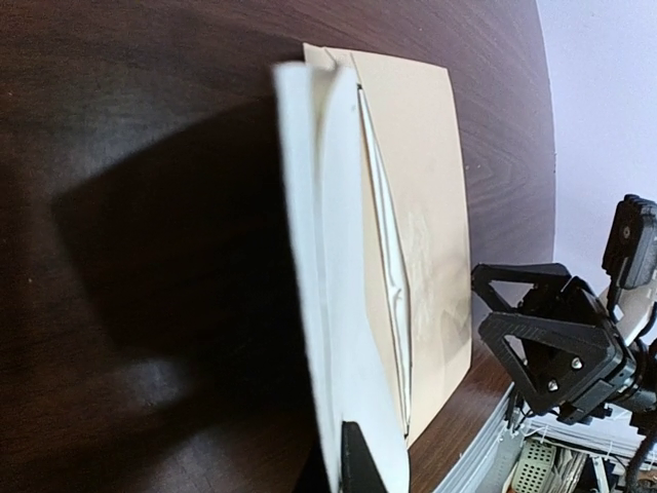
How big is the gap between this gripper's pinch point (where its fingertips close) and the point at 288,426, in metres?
0.035

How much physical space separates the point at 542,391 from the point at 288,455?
0.511 feet

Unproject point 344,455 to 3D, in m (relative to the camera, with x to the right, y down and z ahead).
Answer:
(0.002, 0.047, 0.073)

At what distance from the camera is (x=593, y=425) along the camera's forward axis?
1.861 ft

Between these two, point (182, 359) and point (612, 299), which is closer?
point (182, 359)

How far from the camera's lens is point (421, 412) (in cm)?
20.2

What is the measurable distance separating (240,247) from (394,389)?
0.382 ft

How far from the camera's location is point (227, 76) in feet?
0.290

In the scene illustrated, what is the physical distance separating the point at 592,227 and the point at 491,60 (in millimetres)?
463

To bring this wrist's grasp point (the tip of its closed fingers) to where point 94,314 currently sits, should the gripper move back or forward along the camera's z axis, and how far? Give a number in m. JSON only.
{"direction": "back", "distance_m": 0.024}

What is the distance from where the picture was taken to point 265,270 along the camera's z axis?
10.7 cm

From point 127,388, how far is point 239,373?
0.120ft

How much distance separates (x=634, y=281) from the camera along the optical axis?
159 millimetres

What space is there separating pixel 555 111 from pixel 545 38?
6.31 inches

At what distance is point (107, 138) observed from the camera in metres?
0.067

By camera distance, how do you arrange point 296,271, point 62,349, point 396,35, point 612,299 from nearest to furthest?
point 62,349 → point 296,271 → point 396,35 → point 612,299

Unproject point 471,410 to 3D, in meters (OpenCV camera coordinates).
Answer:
(0.125, 0.143, 0.286)

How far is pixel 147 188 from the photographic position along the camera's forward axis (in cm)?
7.7

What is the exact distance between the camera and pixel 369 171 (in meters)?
0.137

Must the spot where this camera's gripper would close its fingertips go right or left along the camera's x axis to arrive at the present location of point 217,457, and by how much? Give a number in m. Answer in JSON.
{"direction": "left", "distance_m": 0.041}

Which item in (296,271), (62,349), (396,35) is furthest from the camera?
(396,35)

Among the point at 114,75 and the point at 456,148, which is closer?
the point at 114,75

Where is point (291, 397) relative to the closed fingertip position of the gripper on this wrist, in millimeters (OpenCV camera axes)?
(-18, -1, 27)

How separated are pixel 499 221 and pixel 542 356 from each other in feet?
0.418

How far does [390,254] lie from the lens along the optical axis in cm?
15.4

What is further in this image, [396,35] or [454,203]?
[454,203]

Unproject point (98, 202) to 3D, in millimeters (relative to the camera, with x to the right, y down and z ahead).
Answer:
(-57, -13, 68)
